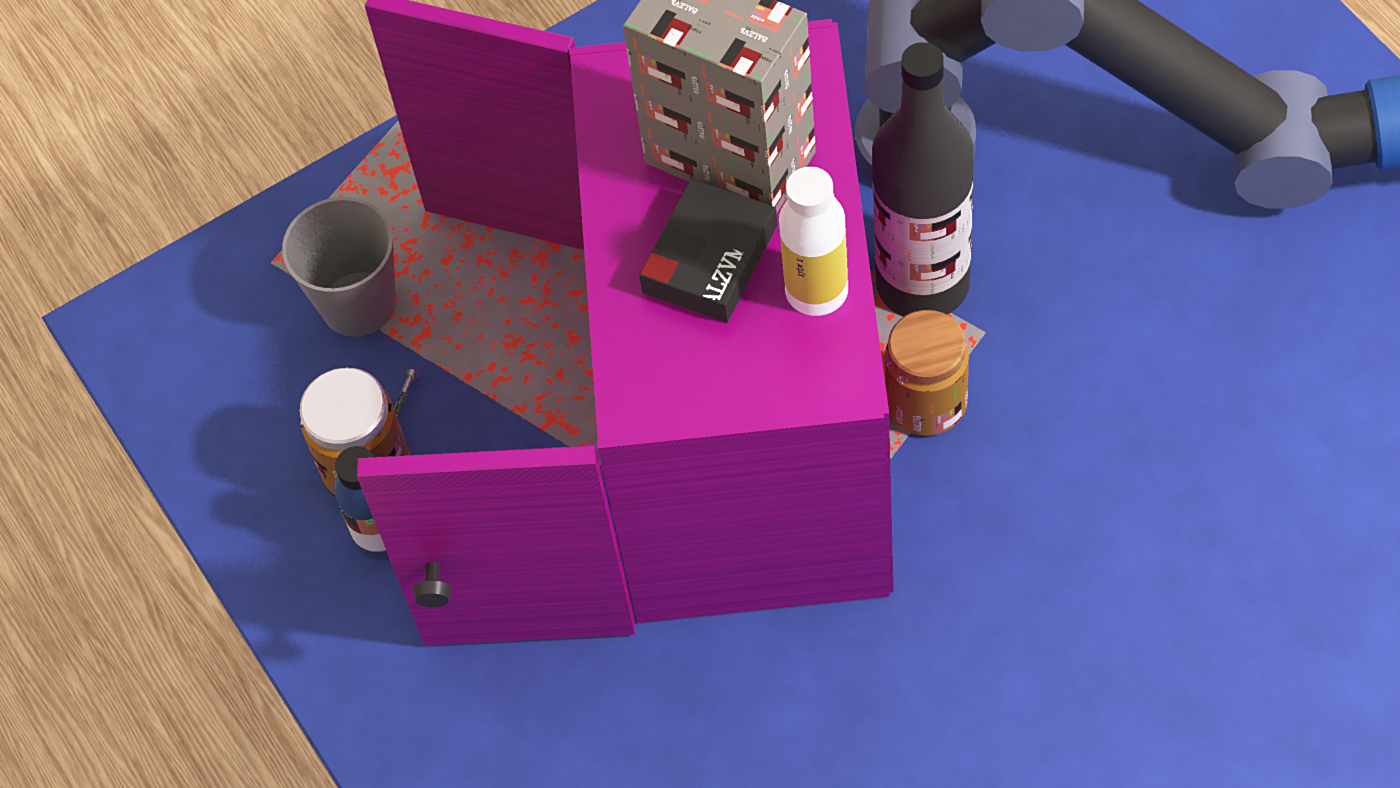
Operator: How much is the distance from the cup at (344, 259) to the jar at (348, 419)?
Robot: 21 centimetres
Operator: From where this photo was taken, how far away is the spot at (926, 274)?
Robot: 211 centimetres
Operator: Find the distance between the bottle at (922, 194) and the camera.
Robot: 201 centimetres
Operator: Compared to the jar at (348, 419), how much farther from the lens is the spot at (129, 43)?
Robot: 146 centimetres
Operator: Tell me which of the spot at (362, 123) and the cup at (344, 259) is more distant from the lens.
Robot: The spot at (362, 123)
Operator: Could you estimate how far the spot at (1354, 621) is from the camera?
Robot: 202 centimetres
